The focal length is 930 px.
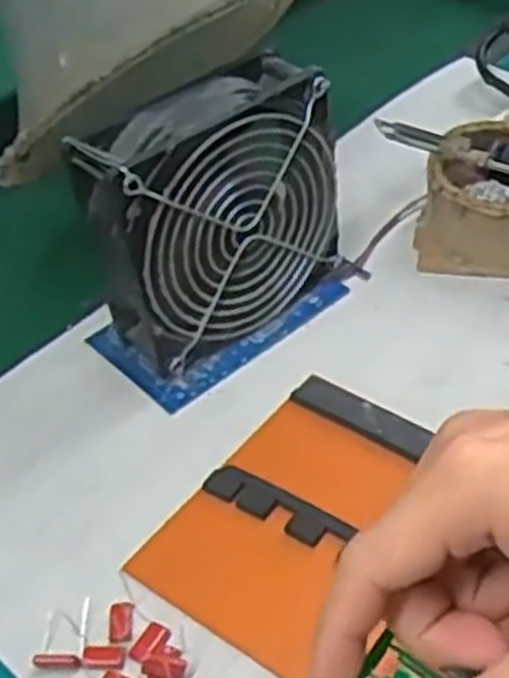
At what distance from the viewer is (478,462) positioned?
0.801 feet

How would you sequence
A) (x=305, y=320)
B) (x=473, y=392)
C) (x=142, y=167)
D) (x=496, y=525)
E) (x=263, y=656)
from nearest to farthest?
(x=496, y=525)
(x=263, y=656)
(x=142, y=167)
(x=473, y=392)
(x=305, y=320)

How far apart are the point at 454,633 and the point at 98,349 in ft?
0.88

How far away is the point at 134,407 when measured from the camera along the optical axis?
1.491ft

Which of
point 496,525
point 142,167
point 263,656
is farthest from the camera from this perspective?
point 142,167

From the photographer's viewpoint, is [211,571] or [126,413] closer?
[211,571]

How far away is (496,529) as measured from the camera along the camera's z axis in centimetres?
24.2

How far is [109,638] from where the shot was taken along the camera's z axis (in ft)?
1.20

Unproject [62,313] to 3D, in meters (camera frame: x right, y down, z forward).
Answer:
(-0.101, -0.014, 0.503)

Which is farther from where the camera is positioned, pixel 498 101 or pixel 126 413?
pixel 498 101

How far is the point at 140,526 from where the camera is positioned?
1.320ft

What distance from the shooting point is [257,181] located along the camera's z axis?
1.416 feet

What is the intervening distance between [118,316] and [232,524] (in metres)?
0.13

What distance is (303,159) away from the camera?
0.44 m

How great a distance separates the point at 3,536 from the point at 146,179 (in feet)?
0.53

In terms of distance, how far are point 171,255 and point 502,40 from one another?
0.34 m

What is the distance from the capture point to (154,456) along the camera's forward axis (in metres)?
0.43

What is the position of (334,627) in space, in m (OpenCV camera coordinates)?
(0.023, 0.082, 0.262)

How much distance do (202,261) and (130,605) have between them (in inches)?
6.15

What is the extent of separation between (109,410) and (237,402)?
6.2 cm

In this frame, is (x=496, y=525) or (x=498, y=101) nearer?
(x=496, y=525)

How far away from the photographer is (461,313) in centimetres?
47.6

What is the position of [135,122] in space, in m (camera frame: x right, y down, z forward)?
(-0.051, -0.094, 0.414)
